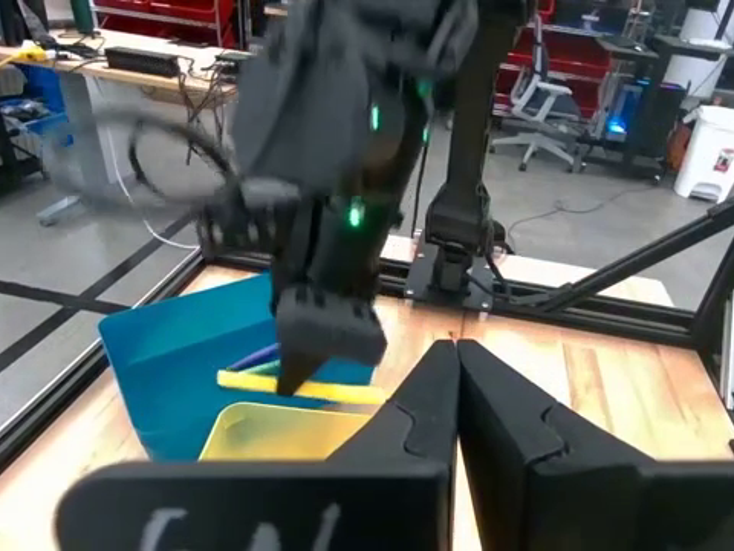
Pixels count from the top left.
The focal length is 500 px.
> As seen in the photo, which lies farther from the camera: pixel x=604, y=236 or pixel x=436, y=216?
pixel x=604, y=236
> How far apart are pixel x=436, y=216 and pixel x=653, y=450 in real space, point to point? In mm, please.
about 374 mm
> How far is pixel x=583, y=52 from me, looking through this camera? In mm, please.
about 3864 mm
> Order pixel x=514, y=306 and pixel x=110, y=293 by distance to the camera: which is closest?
pixel x=514, y=306
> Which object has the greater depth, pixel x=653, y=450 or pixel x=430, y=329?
pixel x=430, y=329
